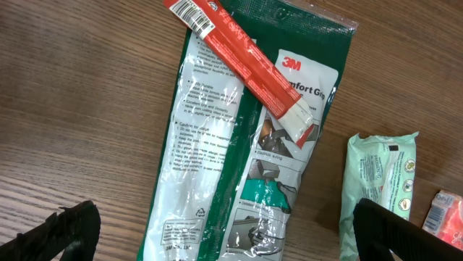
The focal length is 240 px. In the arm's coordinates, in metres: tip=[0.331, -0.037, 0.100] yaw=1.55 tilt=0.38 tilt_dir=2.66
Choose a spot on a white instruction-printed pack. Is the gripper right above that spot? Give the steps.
White instruction-printed pack: pixel (234, 162)
Spot straight below the gripper: (209, 157)
Offset right in the picture ≈ 0.021 m
Offset up in the picture ≈ -0.006 m
Picture right, in the arm's axes = (cos(yaw), sin(yaw)) = (cos(1.55), sin(1.55)) = (0.021, 1.000)
Picture up, in the arm's axes = (-sin(yaw), cos(yaw)) = (-1.000, 0.021)
Move = offset right × picture right + offset up × picture up = 0.021 × (0.021, 1.000) + (-0.006) × (-1.000, 0.021) = (0.006, 0.021) m
Target = tip + move = (0.331, -0.037) + (0.006, 0.021) = (0.337, -0.016) m
Length of the move = √(0.006² + 0.021²) = 0.022 m
Lined up (within 0.02 m)? 0.022 ≥ 0.02, so no
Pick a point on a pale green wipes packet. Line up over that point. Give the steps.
Pale green wipes packet: pixel (381, 156)
Spot straight below the gripper: (209, 157)
Offset right in the picture ≈ 0.151 m
Offset up in the picture ≈ -0.001 m
Picture right, in the arm's axes = (cos(yaw), sin(yaw)) = (cos(1.55), sin(1.55)) = (0.021, 1.000)
Picture up, in the arm's axes = (-sin(yaw), cos(yaw)) = (-1.000, 0.021)
Move = offset right × picture right + offset up × picture up = 0.151 × (0.021, 1.000) + (-0.001) × (-1.000, 0.021) = (0.004, 0.151) m
Target = tip + move = (0.331, -0.037) + (0.004, 0.151) = (0.335, 0.114) m
Length of the move = √(0.004² + 0.151²) = 0.151 m
Lined up before moving (within 0.02 m)? 0.151 ≥ 0.02, so no
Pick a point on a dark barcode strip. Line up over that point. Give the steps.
Dark barcode strip: pixel (192, 18)
Spot straight below the gripper: (209, 157)
Offset right in the picture ≈ -0.013 m
Offset up in the picture ≈ 0.106 m
Picture right, in the arm's axes = (cos(yaw), sin(yaw)) = (cos(1.55), sin(1.55)) = (0.021, 1.000)
Picture up, in the arm's axes = (-sin(yaw), cos(yaw)) = (-1.000, 0.021)
Move = offset right × picture right + offset up × picture up = -0.013 × (0.021, 1.000) + 0.106 × (-1.000, 0.021) = (-0.106, -0.011) m
Target = tip + move = (0.331, -0.037) + (-0.106, -0.011) = (0.225, -0.048) m
Length of the move = √((-0.106)² + (-0.011)²) = 0.107 m
Lined up before moving (within 0.02 m)? 0.107 ≥ 0.02, so no
